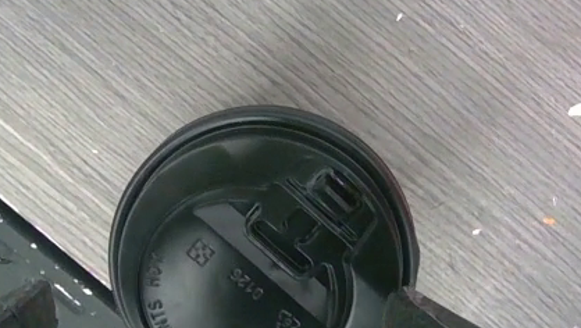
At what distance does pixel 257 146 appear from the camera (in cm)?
16.0

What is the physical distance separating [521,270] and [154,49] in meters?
0.18

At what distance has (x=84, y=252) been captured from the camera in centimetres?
26.9

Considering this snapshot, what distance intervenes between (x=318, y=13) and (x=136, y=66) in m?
0.08

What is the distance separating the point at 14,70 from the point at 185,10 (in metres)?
0.08

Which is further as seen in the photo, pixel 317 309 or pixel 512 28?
pixel 512 28

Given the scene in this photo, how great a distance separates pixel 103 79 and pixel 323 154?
140 mm

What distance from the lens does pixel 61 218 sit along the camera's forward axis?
10.54 inches

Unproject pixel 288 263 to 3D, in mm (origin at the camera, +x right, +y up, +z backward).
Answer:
(-1, -27, -163)

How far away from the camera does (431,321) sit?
119 mm

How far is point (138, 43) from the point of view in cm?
25.9

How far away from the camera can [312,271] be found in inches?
6.39

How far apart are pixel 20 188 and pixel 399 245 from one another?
18.7cm

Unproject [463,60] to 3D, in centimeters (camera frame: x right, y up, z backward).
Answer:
(6.9, 4.1, -25.7)

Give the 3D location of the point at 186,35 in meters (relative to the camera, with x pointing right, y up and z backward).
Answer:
(-0.044, 0.054, -0.259)

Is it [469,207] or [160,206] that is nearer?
[160,206]

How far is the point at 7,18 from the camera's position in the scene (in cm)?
26.0

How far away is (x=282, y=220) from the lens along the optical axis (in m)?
0.16

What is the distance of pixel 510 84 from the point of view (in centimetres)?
25.7

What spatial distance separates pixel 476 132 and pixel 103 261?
0.567 feet
